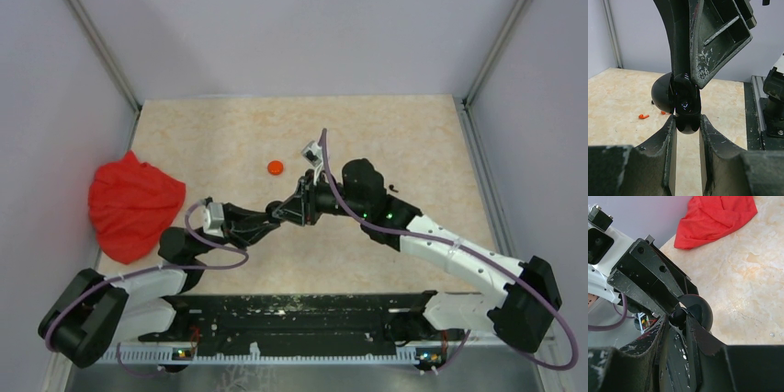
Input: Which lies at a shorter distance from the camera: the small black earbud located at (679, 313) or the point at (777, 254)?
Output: small black earbud located at (679, 313)
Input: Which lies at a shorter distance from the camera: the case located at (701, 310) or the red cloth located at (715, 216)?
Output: case
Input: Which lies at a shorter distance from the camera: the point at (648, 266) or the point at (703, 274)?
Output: point at (648, 266)
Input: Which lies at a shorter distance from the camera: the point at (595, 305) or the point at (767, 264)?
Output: point at (767, 264)
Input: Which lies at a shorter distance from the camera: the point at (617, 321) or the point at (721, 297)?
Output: point at (721, 297)
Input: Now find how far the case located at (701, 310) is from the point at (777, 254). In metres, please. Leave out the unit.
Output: 0.35
